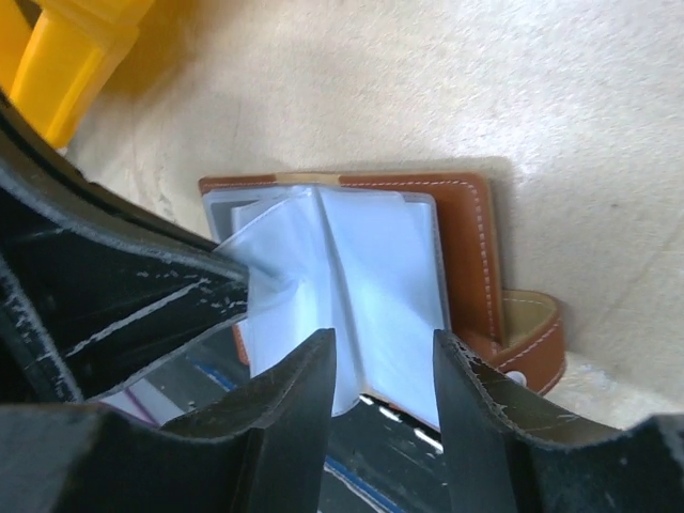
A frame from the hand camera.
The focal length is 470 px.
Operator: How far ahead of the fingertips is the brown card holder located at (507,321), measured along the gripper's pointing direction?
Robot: ~9 mm
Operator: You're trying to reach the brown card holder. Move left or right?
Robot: right
